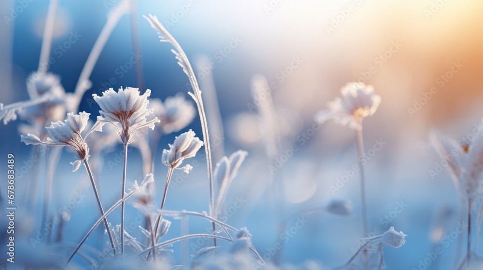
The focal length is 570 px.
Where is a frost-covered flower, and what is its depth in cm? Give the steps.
Location: (65, 136)
Endpoints: (20, 136), (86, 135)
Apparent span = √((86 - 20)² + (136 - 135)²) = 66 px
True span ≈ 2.4 cm
Distance from the camera = focal length × true span / apparent span = 570 × 2.4 / 66 = 20.7 cm
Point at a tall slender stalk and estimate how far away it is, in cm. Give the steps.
Location: (196, 98)
Endpoints: (155, 17), (215, 244)
Apparent span = √((215 - 155)² + (244 - 17)²) = 235 px
True span ≈ 8.5 cm
Distance from the camera = focal length × true span / apparent span = 570 × 8.5 / 235 = 20.6 cm
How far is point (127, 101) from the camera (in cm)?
20.7
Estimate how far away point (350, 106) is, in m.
0.32
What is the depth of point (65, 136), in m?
0.20
